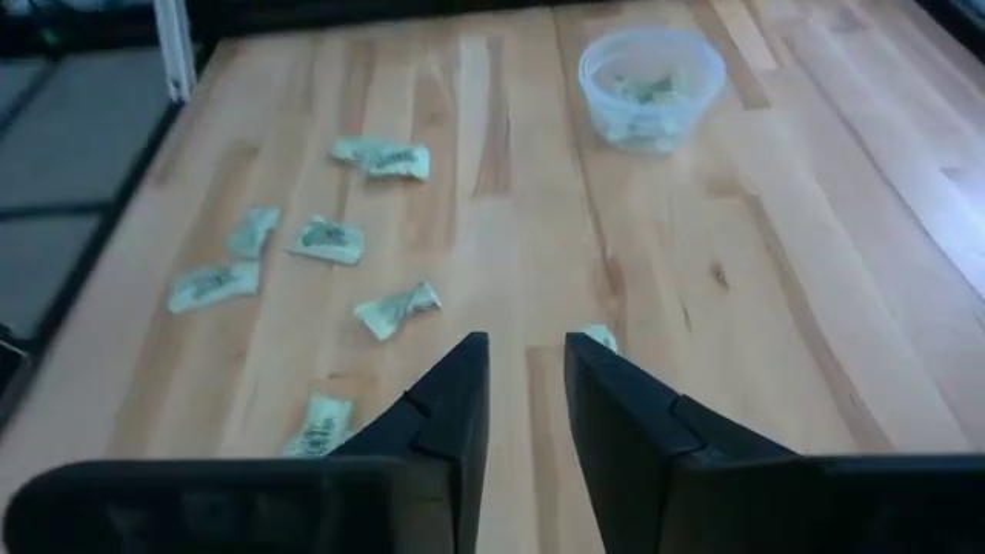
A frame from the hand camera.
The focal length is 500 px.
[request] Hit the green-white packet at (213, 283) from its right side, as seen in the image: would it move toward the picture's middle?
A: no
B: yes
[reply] A
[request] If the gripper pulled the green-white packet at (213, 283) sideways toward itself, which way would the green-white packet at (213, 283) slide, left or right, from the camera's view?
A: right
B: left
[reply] A
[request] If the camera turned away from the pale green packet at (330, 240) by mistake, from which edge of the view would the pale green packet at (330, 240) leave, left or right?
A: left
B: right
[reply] A
